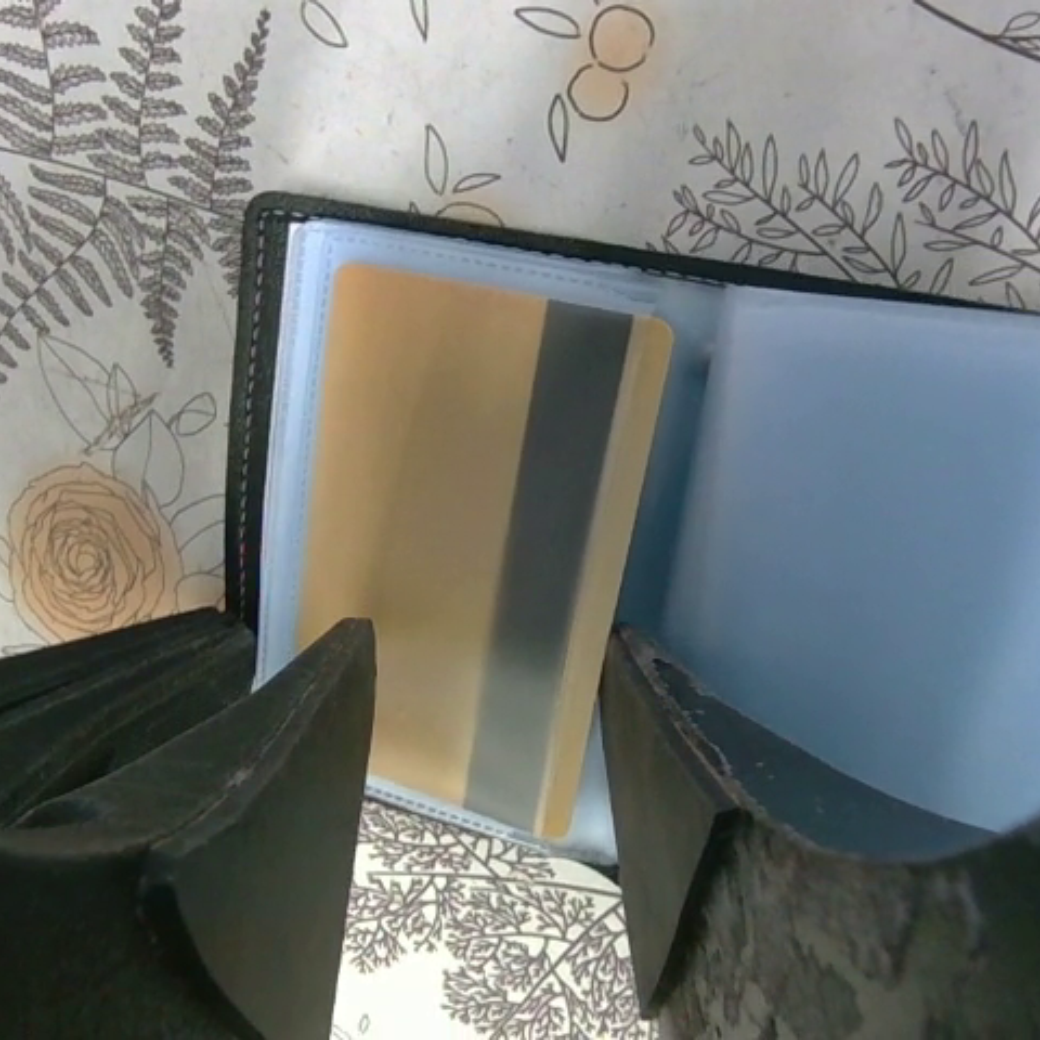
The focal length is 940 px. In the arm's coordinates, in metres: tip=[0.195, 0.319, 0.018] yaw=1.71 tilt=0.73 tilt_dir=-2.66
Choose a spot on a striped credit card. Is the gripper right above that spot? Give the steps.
Striped credit card: pixel (490, 384)
Where the gripper would land: (485, 645)
Offset right in the image ≈ 0.002 m
Offset up in the image ≈ 0.041 m
Image right, in the arm's axes = (cos(yaw), sin(yaw)) = (cos(1.71), sin(1.71)) = (-0.139, 0.990)
Image up, in the arm's axes = (-sin(yaw), cos(yaw)) = (-0.990, -0.139)
Move = offset right · image right + offset up · image up = 0.002 · (-0.139, 0.990) + 0.041 · (-0.990, -0.139) = (-0.041, -0.004) m
New position = tip + move = (0.195, 0.319) + (-0.041, -0.004) = (0.154, 0.315) m
Distance to move = √((-0.041)² + (-0.004)²) = 0.041 m
Lined up (within 0.02 m)? 0.041 ≥ 0.02, so no
